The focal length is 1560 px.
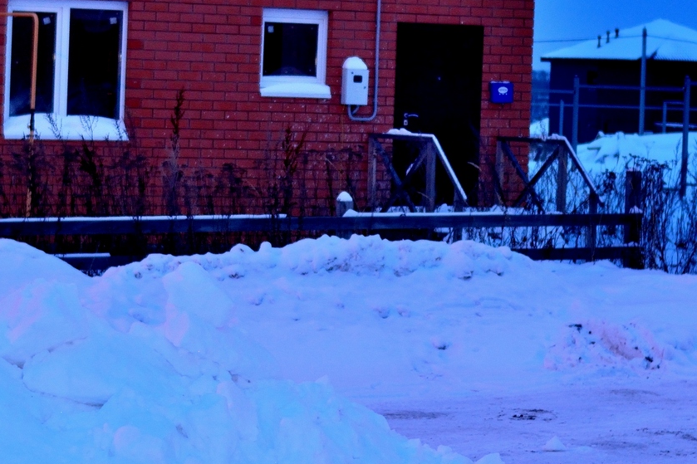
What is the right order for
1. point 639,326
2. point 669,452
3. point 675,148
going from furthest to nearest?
1. point 675,148
2. point 639,326
3. point 669,452

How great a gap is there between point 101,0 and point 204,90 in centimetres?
150

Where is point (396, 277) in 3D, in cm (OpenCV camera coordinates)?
(39, 37, 1278)

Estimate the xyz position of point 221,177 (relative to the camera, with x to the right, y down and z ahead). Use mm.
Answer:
(-1306, -563, 16010)

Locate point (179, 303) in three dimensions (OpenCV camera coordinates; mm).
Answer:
(-881, 370, 8133)

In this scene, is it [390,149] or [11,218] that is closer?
[11,218]

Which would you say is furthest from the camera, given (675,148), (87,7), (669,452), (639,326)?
(675,148)

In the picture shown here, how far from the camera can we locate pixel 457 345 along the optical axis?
11.4 metres

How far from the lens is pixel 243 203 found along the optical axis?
599 inches

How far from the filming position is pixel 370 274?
12.8 m

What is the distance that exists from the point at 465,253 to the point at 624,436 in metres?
4.43

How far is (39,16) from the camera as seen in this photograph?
16585mm

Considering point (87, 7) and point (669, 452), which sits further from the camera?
point (87, 7)

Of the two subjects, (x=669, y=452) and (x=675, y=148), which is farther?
(x=675, y=148)

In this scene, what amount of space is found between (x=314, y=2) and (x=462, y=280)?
5673 mm

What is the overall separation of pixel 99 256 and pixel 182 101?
4.49m

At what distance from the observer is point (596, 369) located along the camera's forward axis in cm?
1103

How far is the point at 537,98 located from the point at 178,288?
1216 inches

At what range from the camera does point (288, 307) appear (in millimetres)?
11924

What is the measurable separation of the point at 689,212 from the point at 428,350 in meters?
5.93

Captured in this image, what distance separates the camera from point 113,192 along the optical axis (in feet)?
48.4

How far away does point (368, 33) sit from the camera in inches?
702

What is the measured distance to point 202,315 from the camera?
26.4 feet
